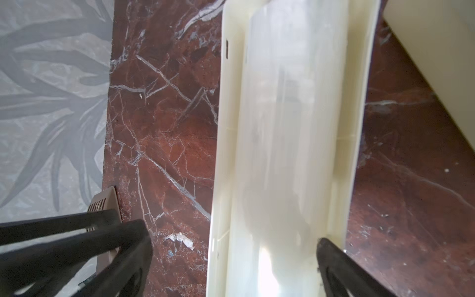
EE-frame delta to the translucent plastic wrap roll - right 37 millimeters, then up 96 millimeters, then forward 52 millimeters
